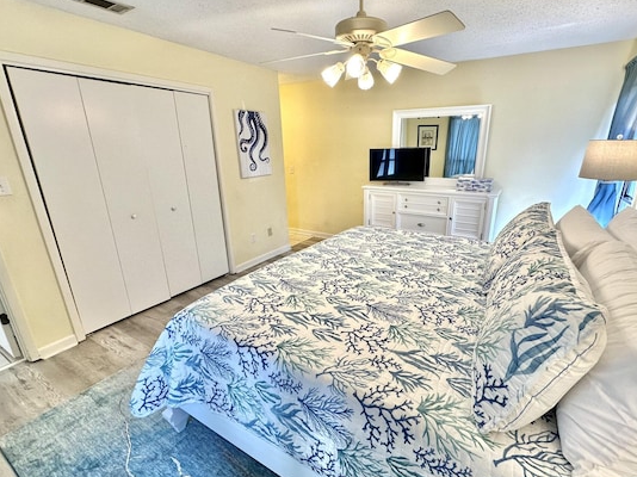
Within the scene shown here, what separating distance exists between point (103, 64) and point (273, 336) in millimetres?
2449

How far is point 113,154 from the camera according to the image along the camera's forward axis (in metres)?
2.55

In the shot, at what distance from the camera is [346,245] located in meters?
2.39

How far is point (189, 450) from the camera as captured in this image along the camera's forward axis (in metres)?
1.56

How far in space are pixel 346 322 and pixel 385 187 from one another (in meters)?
2.70

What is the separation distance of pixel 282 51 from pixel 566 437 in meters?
3.31

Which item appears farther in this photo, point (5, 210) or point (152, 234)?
point (152, 234)

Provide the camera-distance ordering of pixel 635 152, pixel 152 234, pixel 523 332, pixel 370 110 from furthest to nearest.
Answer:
pixel 370 110 > pixel 152 234 > pixel 635 152 > pixel 523 332

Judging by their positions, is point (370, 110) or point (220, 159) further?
point (370, 110)

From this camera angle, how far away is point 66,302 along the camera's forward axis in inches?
94.6

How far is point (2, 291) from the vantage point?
7.11ft

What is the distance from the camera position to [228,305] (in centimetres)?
154

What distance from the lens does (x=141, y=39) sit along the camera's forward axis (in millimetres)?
2605

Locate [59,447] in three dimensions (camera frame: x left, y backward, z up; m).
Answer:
(1.26, -1.62, -1.03)

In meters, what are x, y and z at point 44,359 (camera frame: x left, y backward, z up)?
(1.88, -2.31, -0.84)

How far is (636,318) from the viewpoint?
756 millimetres

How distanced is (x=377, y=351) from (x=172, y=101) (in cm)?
278

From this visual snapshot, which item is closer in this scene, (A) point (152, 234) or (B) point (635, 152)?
(B) point (635, 152)

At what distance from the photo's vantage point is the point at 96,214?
2494mm

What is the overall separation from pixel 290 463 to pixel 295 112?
4337mm

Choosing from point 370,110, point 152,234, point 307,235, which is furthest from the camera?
point 307,235

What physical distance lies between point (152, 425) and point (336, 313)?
46.8 inches

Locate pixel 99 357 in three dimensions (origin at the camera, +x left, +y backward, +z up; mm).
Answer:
(1523, -2311, -835)
